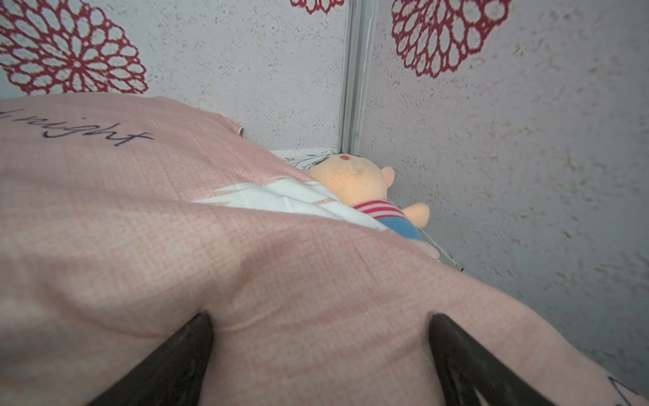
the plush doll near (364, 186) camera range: 0.23 m
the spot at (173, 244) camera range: 0.10 m
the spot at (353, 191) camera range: 0.23 m
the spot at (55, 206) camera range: 0.10 m
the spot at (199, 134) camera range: 0.21 m
